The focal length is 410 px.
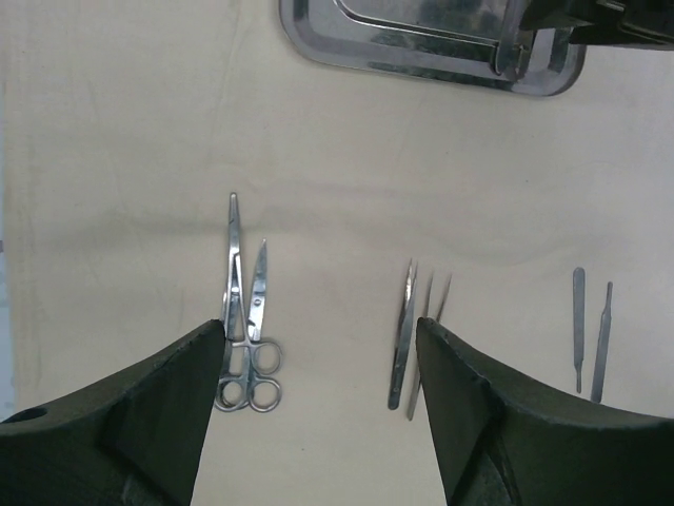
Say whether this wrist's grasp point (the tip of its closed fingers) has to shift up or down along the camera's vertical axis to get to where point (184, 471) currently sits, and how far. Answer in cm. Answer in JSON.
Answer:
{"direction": "down", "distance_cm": 3.2}

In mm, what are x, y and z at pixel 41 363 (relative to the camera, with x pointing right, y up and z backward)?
(-213, -75, -286)

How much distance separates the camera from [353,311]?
33.0 centimetres

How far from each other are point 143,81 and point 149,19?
3.9 centimetres

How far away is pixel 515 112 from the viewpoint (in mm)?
333

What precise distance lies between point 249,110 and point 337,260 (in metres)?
0.13

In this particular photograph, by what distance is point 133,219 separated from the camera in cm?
28.3

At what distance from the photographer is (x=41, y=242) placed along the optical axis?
27.3cm

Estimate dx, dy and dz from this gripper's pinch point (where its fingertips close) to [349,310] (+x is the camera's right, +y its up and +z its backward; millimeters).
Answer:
(12, -19, -181)

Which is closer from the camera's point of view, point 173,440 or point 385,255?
point 173,440

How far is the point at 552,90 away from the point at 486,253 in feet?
0.47

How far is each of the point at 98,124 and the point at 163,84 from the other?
0.05 meters

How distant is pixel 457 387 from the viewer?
0.328ft

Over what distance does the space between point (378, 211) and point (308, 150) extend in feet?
0.23

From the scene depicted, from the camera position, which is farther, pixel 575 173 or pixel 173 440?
pixel 575 173

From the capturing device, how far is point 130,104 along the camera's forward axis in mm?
271

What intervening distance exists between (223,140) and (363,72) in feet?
0.37

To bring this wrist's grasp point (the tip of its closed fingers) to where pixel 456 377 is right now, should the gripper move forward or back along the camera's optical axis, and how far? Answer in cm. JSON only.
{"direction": "back", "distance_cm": 4.9}

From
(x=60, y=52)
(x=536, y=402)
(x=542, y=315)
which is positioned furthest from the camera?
(x=542, y=315)

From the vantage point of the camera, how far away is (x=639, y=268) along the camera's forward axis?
0.39 meters

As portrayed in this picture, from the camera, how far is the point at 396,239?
12.91 inches

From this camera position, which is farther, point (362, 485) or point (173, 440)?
point (362, 485)

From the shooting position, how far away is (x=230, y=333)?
311 mm

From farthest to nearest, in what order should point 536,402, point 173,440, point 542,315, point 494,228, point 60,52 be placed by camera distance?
point 542,315 → point 494,228 → point 60,52 → point 173,440 → point 536,402

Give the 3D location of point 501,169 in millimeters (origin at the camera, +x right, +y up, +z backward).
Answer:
(131, 72, -339)

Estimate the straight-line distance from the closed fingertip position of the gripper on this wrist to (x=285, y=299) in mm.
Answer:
172

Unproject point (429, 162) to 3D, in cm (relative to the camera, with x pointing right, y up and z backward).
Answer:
(6.7, 7.4, -32.4)
